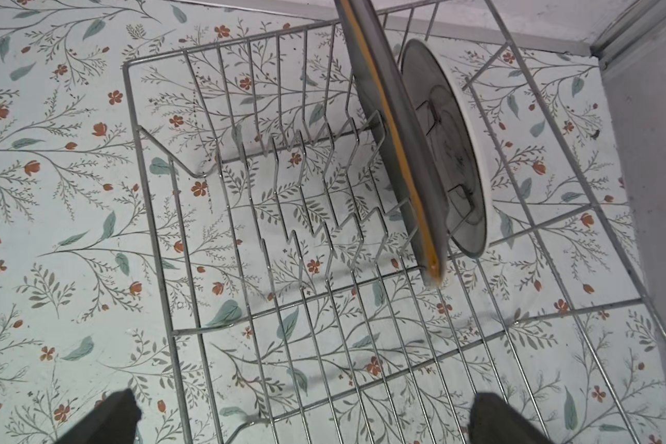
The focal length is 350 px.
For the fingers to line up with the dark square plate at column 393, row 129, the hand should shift 4 cm to the right.
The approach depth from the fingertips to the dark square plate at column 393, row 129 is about 10 cm.
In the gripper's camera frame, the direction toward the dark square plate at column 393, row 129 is up.
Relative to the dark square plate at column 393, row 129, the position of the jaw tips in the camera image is lower.
